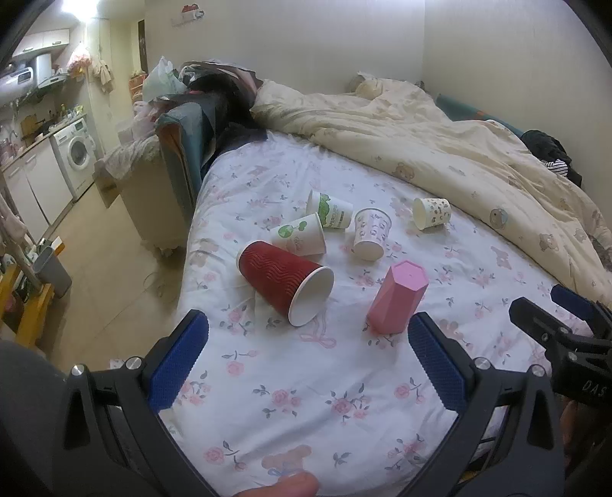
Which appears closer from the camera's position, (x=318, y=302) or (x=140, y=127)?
(x=318, y=302)

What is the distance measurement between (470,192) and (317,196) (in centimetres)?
38.6

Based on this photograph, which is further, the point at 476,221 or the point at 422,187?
the point at 422,187

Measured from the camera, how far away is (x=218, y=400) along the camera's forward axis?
0.666ft

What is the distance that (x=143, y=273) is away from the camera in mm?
943

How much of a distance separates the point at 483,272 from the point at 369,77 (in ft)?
4.621

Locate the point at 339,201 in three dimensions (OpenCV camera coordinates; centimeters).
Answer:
(6.1, -8.2, 43.5)

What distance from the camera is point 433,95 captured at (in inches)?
51.76

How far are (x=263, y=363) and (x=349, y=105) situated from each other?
1.267 meters

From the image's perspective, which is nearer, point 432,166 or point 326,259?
point 326,259

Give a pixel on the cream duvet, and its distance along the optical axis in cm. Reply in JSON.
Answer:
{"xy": [440, 145], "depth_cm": 71.0}

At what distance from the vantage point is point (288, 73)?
127.2 centimetres

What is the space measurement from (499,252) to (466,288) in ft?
0.521

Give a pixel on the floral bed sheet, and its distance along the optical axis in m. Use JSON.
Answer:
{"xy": [306, 401], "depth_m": 0.221}

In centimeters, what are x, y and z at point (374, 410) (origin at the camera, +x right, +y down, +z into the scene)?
(7.7, 19.0, 21.4)

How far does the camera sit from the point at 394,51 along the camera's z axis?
1.217 meters

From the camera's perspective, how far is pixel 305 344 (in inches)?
11.13

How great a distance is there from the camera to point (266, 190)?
0.541 m

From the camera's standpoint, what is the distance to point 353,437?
0.611 ft

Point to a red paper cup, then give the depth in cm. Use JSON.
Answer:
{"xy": [285, 281], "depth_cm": 27.4}
